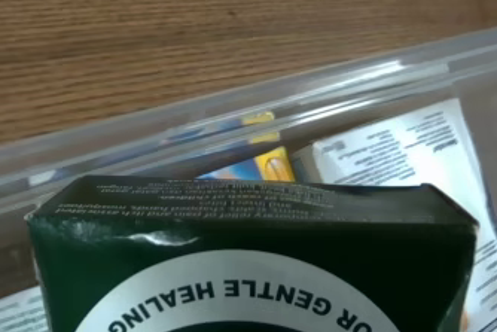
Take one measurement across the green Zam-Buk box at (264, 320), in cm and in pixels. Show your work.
Real span ≈ 5.7 cm
Endpoints: (49, 320), (457, 320)
Apparent span = 457 − 49 = 408 px
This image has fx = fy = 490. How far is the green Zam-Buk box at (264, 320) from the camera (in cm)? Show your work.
Depth = focal length × real span ÷ apparent span = 490 × 5.7 ÷ 408 = 6.8 cm
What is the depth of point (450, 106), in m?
0.19
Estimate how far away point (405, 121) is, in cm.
17.8
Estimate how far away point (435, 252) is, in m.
0.06
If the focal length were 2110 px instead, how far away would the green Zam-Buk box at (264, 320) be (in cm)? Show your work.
Depth = focal length × real span ÷ apparent span = 2110 × 5.7 ÷ 408 = 29.5 cm
